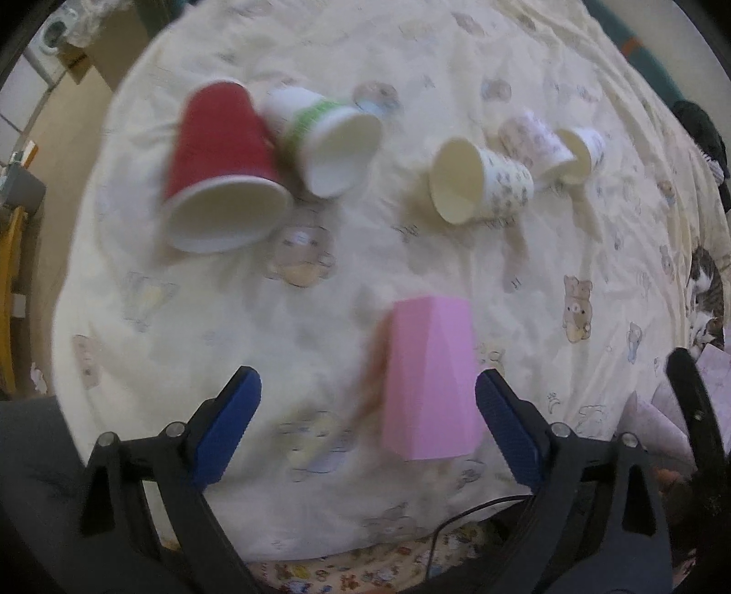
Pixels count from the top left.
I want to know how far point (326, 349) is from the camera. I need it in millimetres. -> 187
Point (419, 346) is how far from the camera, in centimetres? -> 15.6
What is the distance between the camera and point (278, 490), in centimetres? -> 15.8
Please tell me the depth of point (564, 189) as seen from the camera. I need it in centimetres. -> 26.0
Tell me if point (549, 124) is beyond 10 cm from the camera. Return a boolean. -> True
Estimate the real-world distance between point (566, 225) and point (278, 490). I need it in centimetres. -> 37.3
